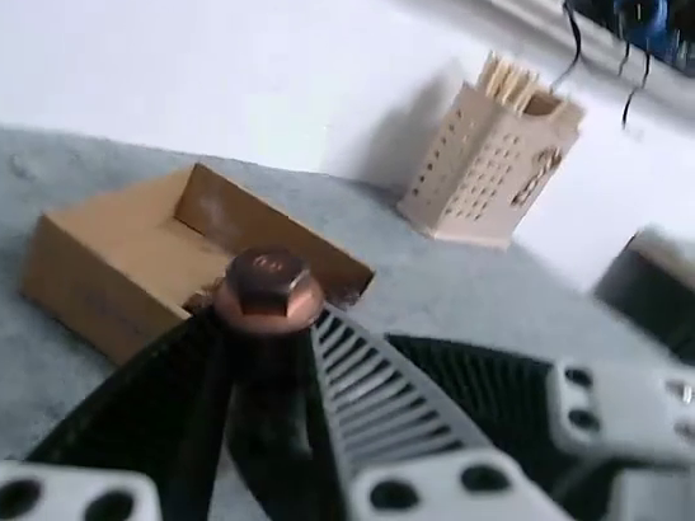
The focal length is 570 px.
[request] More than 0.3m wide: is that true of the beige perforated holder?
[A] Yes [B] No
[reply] [B] No
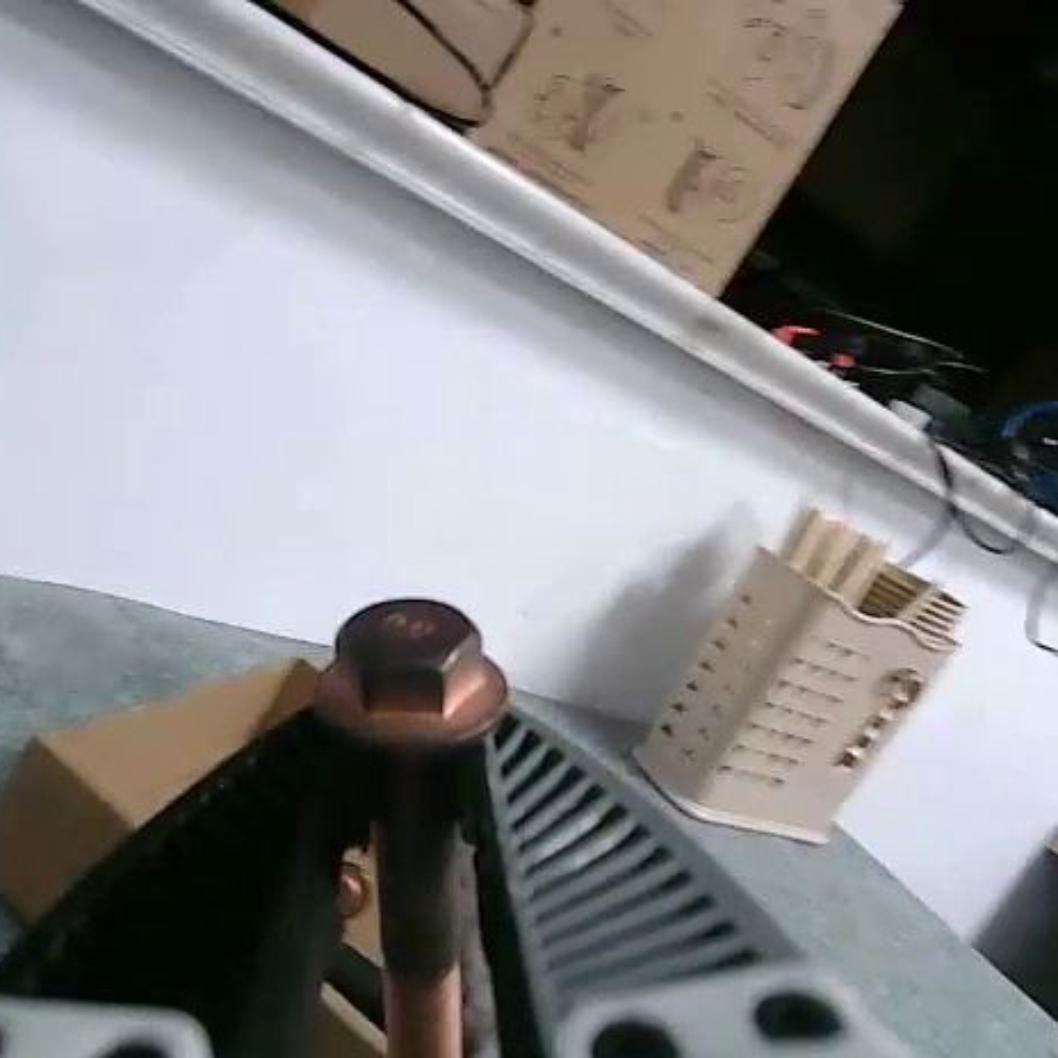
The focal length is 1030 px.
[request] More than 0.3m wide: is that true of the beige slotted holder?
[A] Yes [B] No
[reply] [B] No
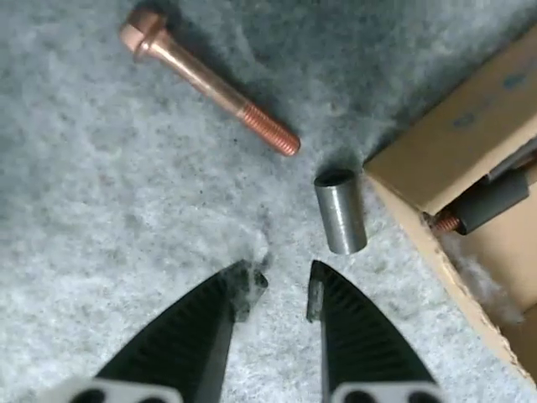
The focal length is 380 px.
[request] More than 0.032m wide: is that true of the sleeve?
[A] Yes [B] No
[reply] [B] No
